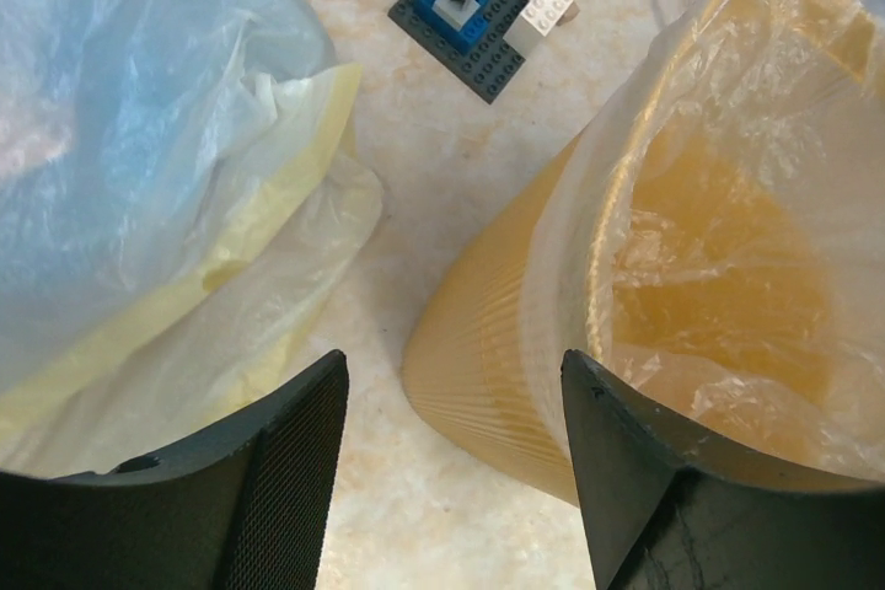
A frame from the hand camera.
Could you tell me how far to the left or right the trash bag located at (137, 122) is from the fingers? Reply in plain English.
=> The lateral offset of the trash bag located at (137, 122) from the gripper fingertips is 0.151 meters left.
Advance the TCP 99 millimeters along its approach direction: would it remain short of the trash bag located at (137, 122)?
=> yep
